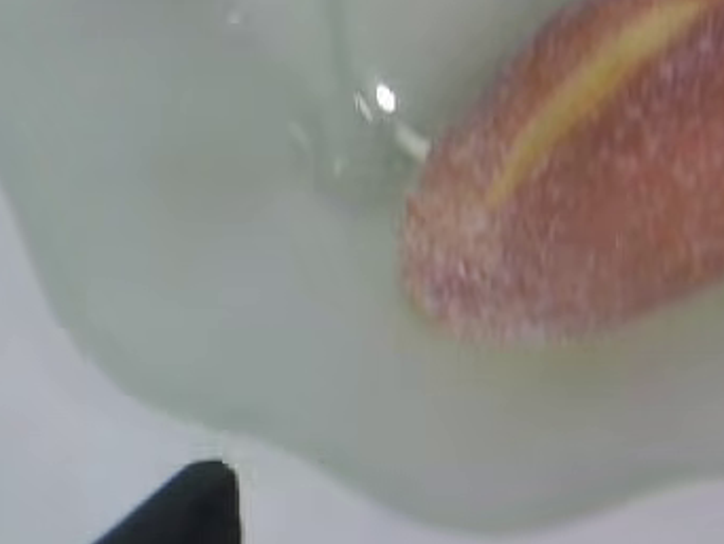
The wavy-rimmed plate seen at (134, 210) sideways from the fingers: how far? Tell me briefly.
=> Maybe 8.6cm left.
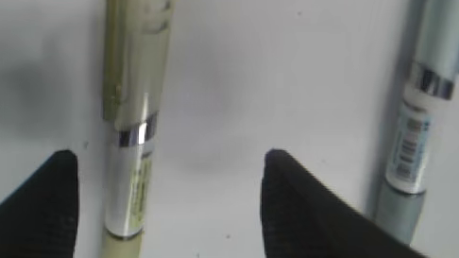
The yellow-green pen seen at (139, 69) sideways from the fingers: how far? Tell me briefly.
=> Maybe 0.8cm left.
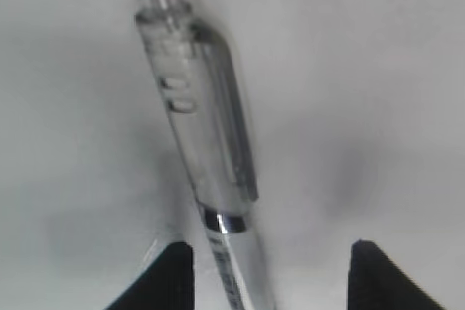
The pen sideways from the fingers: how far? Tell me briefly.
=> Maybe 1.4cm left.
